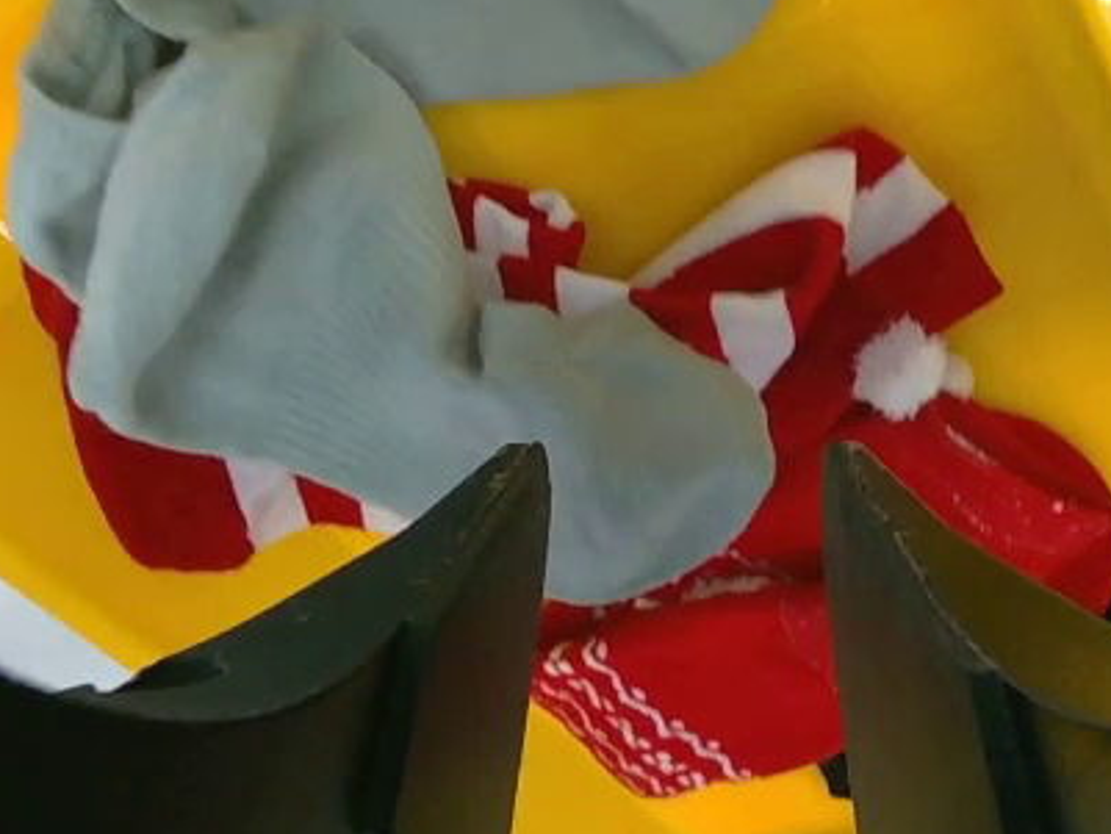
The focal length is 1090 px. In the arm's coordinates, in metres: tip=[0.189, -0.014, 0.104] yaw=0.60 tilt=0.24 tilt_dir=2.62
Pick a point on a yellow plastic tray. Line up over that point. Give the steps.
Yellow plastic tray: at (1106, 87)
Going straight down, the gripper lands at: (728, 196)
Offset right in the image ≈ 0.056 m
Offset up in the image ≈ 0.041 m
Image right, in the arm's axes = (cos(yaw), sin(yaw)) = (cos(0.60), sin(0.60)) = (0.825, 0.565)
Image up, in the arm's axes = (-sin(yaw), cos(yaw)) = (-0.565, 0.825)
Move = offset right * image right + offset up * image up = 0.056 * (0.825, 0.565) + 0.041 * (-0.565, 0.825) = (0.023, 0.065) m
New position = tip + move = (0.189, -0.014) + (0.023, 0.065) = (0.212, 0.051) m
Length of the move = sqrt(0.023^2 + 0.065^2) = 0.069 m
Lined up to begin with (within 0.02 m)? 0.069 >= 0.02, so no
